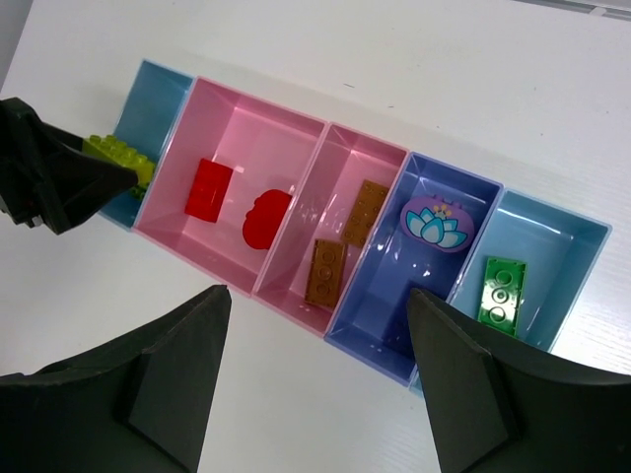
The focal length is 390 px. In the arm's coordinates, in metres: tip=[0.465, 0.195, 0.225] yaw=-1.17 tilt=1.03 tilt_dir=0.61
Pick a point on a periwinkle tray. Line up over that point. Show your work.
Periwinkle tray: pixel (394, 297)
Going straight down, the gripper lands at: (396, 295)
Offset right in the image ≈ -0.002 m
Offset up in the image ≈ -0.002 m
Image right, in the arm's axes = (cos(yaw), sin(yaw)) = (cos(-1.17), sin(-1.17)) = (0.390, -0.921)
Image up, in the arm's axes = (-sin(yaw), cos(yaw)) = (0.921, 0.390)
Move = offset right × image right + offset up × image up = -0.002 × (0.390, -0.921) + (-0.002) × (0.921, 0.390) = (-0.003, 0.001) m
New position = tip + move = (0.465, 0.195) + (-0.003, 0.001) = (0.462, 0.196) m
Distance to move = √((-0.003)² + 0.001²) = 0.003 m
Lined up before moving (within 0.02 m)? 0.003 < 0.02, so yes
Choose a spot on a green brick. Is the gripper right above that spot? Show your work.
Green brick: pixel (503, 288)
Going straight down, the gripper lands at: (396, 295)
Offset right in the image ≈ 0.092 m
Offset up in the image ≈ 0.005 m
Image right, in the arm's axes = (cos(yaw), sin(yaw)) = (cos(-1.17), sin(-1.17)) = (0.390, -0.921)
Image up, in the arm's axes = (-sin(yaw), cos(yaw)) = (0.921, 0.390)
Move = offset right × image right + offset up × image up = 0.092 × (0.390, -0.921) + 0.005 × (0.921, 0.390) = (0.040, -0.083) m
New position = tip + move = (0.465, 0.195) + (0.040, -0.083) = (0.505, 0.112) m
Distance to move = √(0.040² + (-0.083)²) = 0.092 m
Lined up (within 0.02 m)? 0.092 ≥ 0.02, so no
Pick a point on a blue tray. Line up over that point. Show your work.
Blue tray: pixel (557, 246)
Going straight down, the gripper lands at: (396, 295)
Offset right in the image ≈ 0.138 m
Offset up in the image ≈ 0.039 m
Image right, in the arm's axes = (cos(yaw), sin(yaw)) = (cos(-1.17), sin(-1.17)) = (0.390, -0.921)
Image up, in the arm's axes = (-sin(yaw), cos(yaw)) = (0.921, 0.390)
Move = offset right × image right + offset up × image up = 0.138 × (0.390, -0.921) + 0.039 × (0.921, 0.390) = (0.090, -0.112) m
New position = tip + move = (0.465, 0.195) + (0.090, -0.112) = (0.555, 0.083) m
Distance to move = √(0.090² + (-0.112)²) = 0.144 m
Lined up before moving (within 0.02 m)? 0.144 ≥ 0.02, so no
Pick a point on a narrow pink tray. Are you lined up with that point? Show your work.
Narrow pink tray: pixel (340, 163)
Going straight down, the gripper lands at: (396, 295)
Offset right in the image ≈ -0.047 m
Offset up in the image ≈ 0.127 m
Image right, in the arm's axes = (cos(yaw), sin(yaw)) = (cos(-1.17), sin(-1.17)) = (0.390, -0.921)
Image up, in the arm's axes = (-sin(yaw), cos(yaw)) = (0.921, 0.390)
Move = offset right × image right + offset up × image up = -0.047 × (0.390, -0.921) + 0.127 × (0.921, 0.390) = (0.099, 0.093) m
New position = tip + move = (0.465, 0.195) + (0.099, 0.093) = (0.564, 0.288) m
Distance to move = √(0.099² + 0.093²) = 0.136 m
Lined up (within 0.02 m)? 0.136 ≥ 0.02, so no
